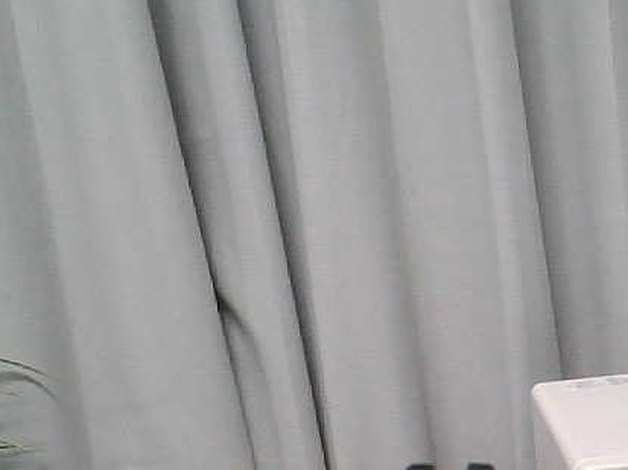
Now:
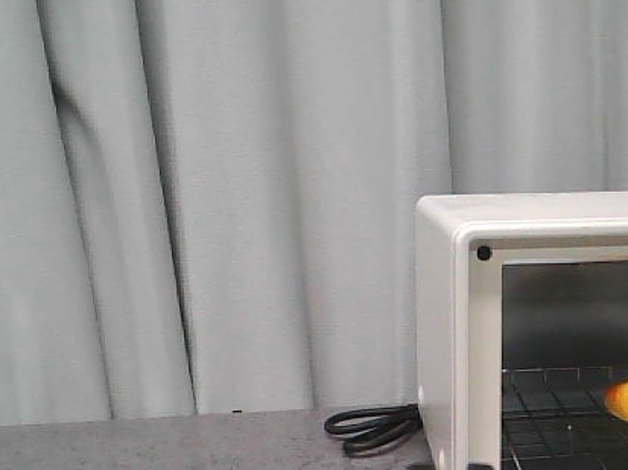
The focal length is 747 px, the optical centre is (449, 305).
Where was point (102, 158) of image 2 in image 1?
[258, 354]
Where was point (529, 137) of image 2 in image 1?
out of view
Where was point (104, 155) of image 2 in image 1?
[259, 351]
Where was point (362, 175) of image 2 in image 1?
[477, 343]
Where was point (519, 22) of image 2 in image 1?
[610, 199]
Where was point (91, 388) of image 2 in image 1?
out of view
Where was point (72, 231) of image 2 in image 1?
[236, 416]
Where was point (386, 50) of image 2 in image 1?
[492, 237]
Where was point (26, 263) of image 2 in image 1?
[200, 446]
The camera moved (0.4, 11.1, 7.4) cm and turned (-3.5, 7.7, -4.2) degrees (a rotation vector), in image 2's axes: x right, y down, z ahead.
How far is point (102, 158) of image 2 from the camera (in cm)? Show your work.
Same point in image 1: (258, 354)
Lens distortion: small
Without the rotation = (258, 354) rotated by (3.5, -7.7, 4.2) degrees = (145, 291)
Parallax in y = 291 − 158 = 133 px
Pixels from centre = 291 − 305 = -14 px
Depth = (focal length × move down − pixels from centre × move ahead) / parallax = (747 × 11.1 − (-14) × 7.4) / 133 = (8291.7 − (-103.6)) / 133 = 8395.3 / 133 = 63.1 cm
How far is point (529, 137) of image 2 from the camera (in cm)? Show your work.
Same point in image 1: out of view, so can't triangulate
Estimated depth ≈ 69.1 cm
